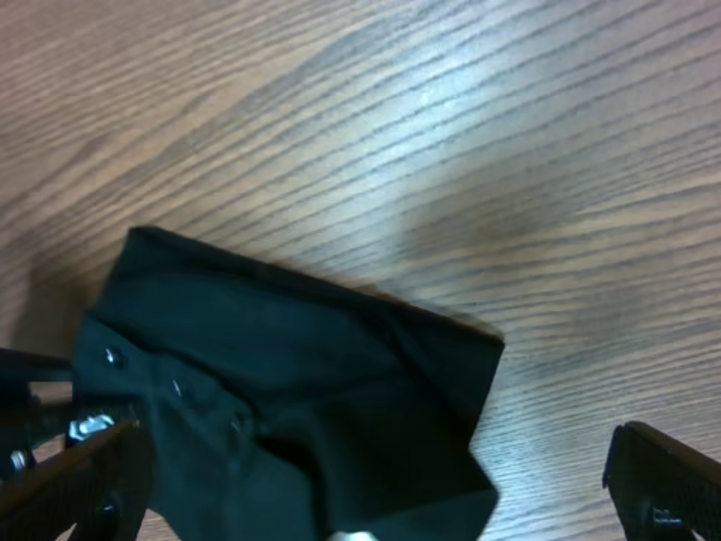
Q: In this photo, does the shirt seen at <293, 374> lie less than 64 centimetres from the point the shot was taken from?
A: Yes
B: No
A: A: Yes
Q: In this photo, does pixel <81, 454> lie less than 3.7 centimetres from the point the shot was taken from?
A: No
B: Yes
A: A: No
Q: In this photo, does pixel <574, 383> lie less than 50 centimetres from the point the shot was taken from?
A: Yes
B: No
A: A: Yes
